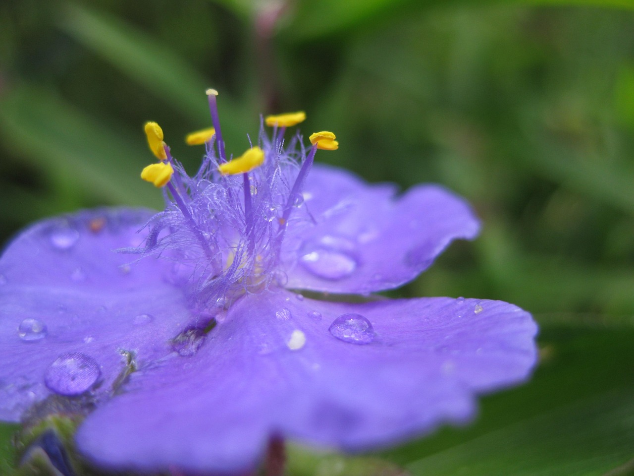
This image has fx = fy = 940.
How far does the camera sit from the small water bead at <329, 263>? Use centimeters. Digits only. 5.6
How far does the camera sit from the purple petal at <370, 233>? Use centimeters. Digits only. 5.9
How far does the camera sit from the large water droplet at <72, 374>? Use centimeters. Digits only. 4.8
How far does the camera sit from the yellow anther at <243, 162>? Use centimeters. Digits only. 5.1
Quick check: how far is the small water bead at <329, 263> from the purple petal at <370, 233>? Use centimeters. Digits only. 0.5
